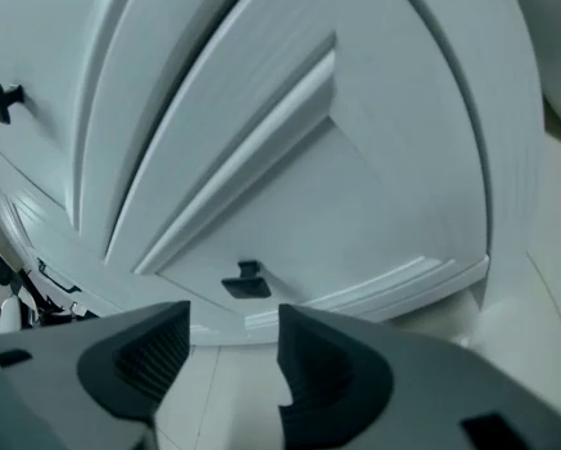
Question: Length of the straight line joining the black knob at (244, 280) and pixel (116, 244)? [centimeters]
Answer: 11.9 cm.

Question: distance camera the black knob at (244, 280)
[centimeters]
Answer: 13.7 cm.

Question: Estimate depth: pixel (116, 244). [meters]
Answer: 0.133 m.

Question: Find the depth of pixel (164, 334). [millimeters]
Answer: 64 mm.

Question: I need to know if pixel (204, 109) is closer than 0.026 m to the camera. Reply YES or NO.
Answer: NO.

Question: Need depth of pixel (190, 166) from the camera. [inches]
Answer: 3.1 in.

